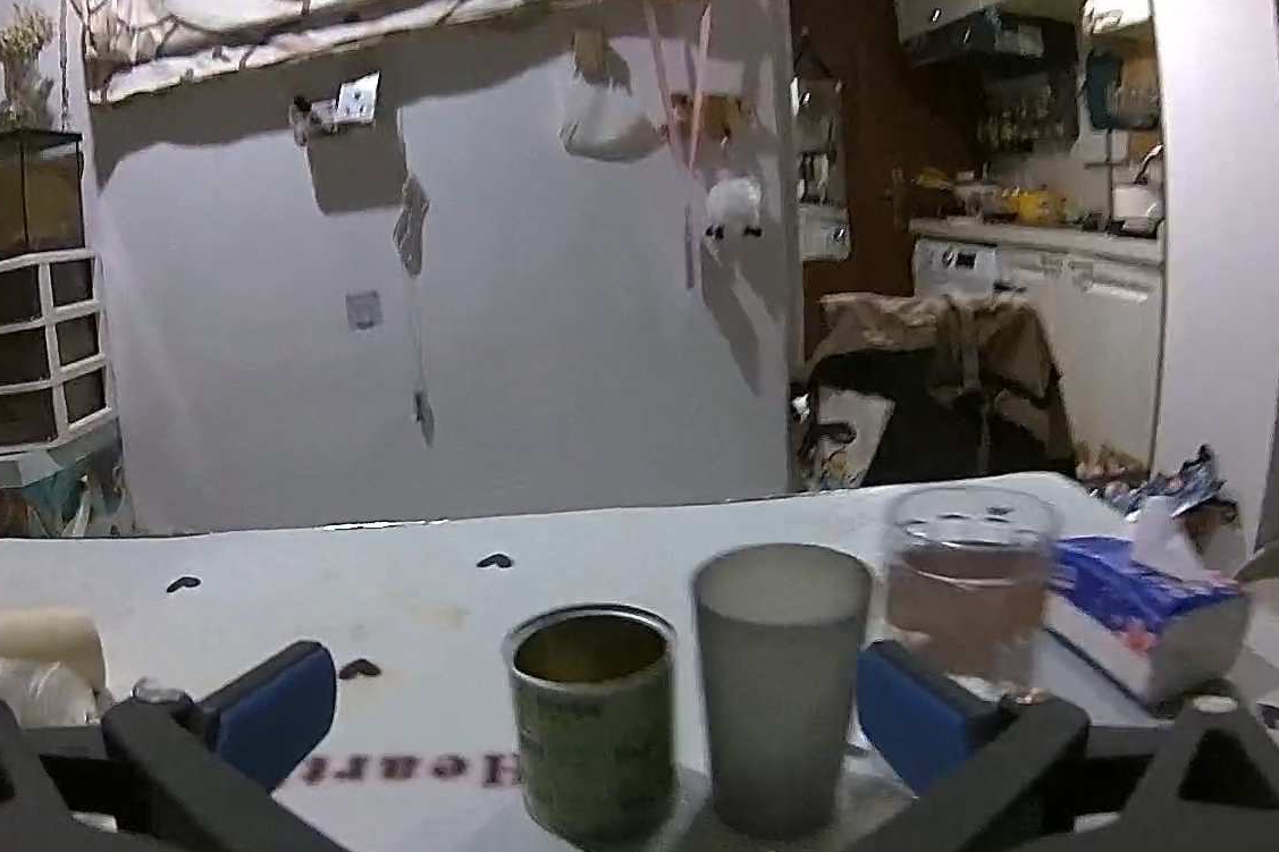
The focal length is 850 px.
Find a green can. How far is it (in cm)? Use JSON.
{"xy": [595, 720], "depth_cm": 31.6}
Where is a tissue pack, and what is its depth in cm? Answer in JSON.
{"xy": [1139, 607], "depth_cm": 36.4}
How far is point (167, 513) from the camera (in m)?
1.32
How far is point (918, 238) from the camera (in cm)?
312.4
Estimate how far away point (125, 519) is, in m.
1.28
